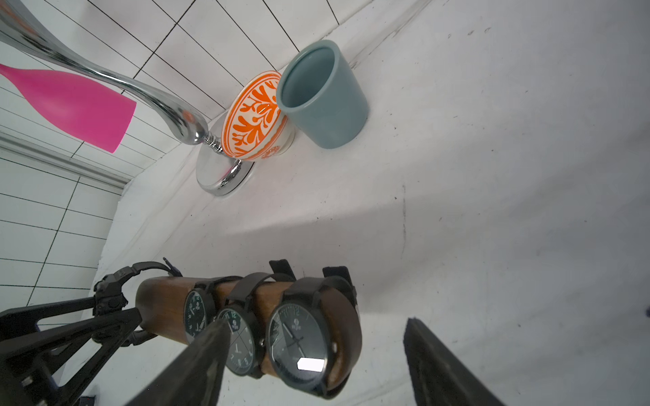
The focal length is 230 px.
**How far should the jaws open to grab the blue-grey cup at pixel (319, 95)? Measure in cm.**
7.3 centimeters.

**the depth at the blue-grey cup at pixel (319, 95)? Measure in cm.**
20.0 centimeters.

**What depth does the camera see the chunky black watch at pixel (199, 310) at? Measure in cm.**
16.9 centimeters.

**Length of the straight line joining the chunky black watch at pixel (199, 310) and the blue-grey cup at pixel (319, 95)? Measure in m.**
0.188 meters.

